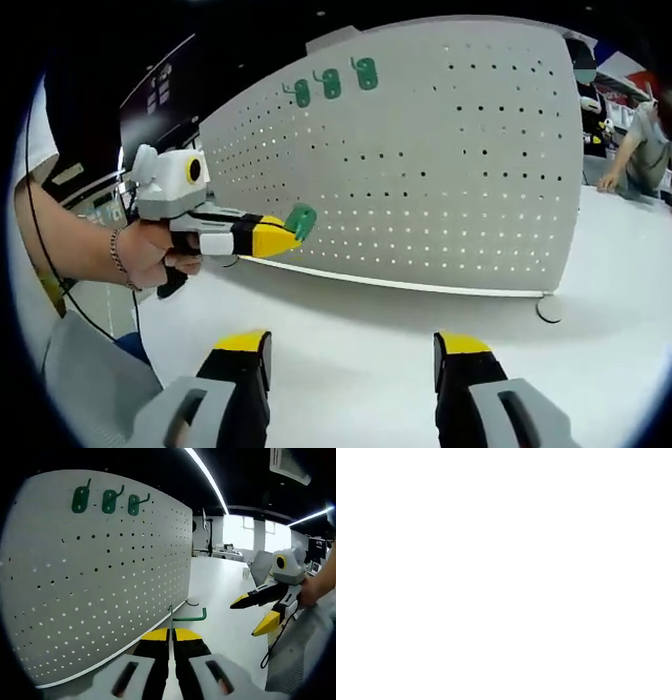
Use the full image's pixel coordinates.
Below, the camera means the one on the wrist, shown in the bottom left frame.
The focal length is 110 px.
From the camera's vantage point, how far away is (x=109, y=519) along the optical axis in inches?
5.61

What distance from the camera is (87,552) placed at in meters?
0.13

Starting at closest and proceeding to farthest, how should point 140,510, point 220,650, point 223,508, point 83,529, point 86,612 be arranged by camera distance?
point 83,529 < point 86,612 < point 140,510 < point 220,650 < point 223,508

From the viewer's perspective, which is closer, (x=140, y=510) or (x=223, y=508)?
(x=140, y=510)

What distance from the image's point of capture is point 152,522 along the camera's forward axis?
0.728 feet

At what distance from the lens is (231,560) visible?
1.57 m

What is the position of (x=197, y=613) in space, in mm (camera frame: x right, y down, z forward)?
(103, 136, 381)

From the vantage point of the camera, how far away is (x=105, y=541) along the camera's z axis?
0.15 meters

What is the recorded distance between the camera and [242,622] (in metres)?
0.31

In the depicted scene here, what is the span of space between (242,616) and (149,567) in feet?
1.24

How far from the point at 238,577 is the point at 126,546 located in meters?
0.88

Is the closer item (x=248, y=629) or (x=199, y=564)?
(x=248, y=629)

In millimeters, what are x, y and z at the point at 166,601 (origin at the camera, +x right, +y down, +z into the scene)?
(-8, 76, 338)

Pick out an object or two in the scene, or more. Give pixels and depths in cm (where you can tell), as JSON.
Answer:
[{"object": "pegboard", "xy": [105, 579], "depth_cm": 16.3}, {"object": "green hook", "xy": [186, 619]}]

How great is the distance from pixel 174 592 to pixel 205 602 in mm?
170

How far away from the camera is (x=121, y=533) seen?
0.17 meters

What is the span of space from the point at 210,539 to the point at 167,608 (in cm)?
202.4

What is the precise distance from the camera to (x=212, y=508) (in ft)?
14.09
